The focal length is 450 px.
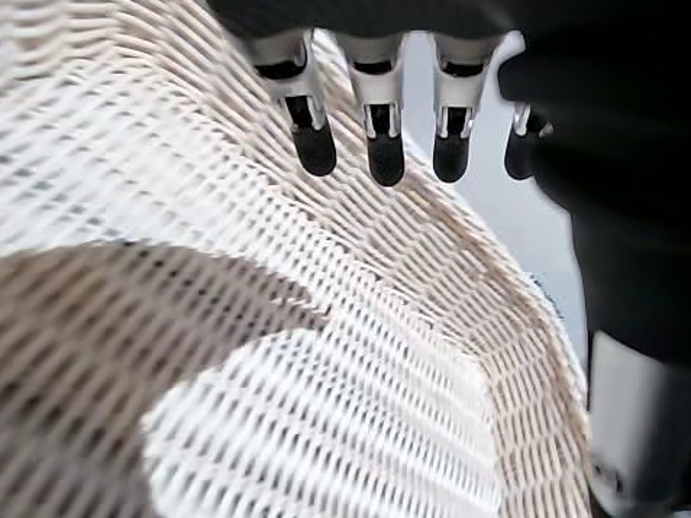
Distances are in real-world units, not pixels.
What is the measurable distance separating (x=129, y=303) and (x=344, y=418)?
0.318 feet

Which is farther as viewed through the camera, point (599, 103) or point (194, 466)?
point (194, 466)

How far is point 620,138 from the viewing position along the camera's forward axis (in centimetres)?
4.9

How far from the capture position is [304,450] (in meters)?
0.173

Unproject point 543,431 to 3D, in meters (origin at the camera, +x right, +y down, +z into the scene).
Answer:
(0.122, 0.107, 0.262)

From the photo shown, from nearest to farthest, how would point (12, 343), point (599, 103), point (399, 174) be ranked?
1. point (599, 103)
2. point (12, 343)
3. point (399, 174)

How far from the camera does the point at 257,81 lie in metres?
0.239

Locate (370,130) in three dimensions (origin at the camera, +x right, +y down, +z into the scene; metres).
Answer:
(0.008, -0.040, 0.147)

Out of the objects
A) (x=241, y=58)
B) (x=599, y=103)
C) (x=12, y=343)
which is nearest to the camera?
(x=599, y=103)

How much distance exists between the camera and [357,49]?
10.7cm

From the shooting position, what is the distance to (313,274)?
0.776ft

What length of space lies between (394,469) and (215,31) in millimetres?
219

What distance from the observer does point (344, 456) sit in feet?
0.606

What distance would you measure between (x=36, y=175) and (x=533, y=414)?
0.279 m

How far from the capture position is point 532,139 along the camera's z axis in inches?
5.61

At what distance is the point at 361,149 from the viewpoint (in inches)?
10.03

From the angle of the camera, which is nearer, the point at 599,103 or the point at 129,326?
the point at 599,103

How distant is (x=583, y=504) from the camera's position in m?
0.220

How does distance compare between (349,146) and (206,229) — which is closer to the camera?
(206,229)

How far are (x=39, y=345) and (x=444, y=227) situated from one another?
0.208 metres

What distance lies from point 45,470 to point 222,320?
0.075 metres

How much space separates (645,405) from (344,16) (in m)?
0.076

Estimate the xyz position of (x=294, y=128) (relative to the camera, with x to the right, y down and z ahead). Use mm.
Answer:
(-14, -38, 139)
